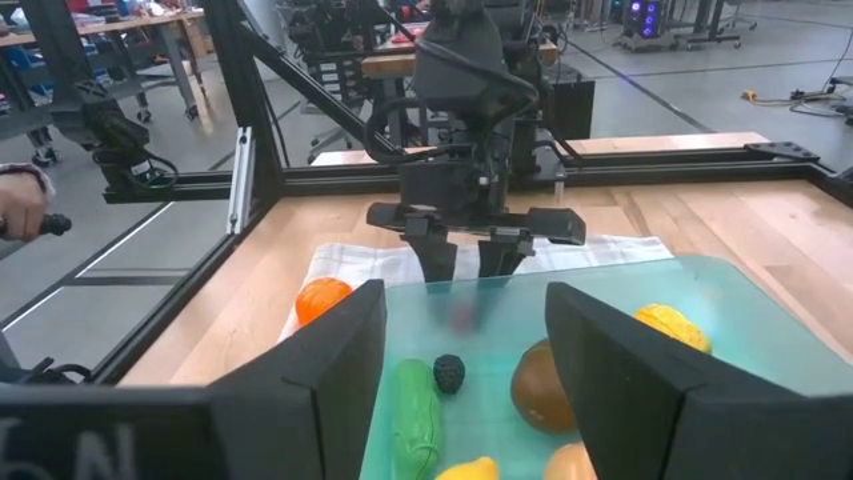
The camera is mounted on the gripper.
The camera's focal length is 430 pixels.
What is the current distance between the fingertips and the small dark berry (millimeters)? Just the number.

209

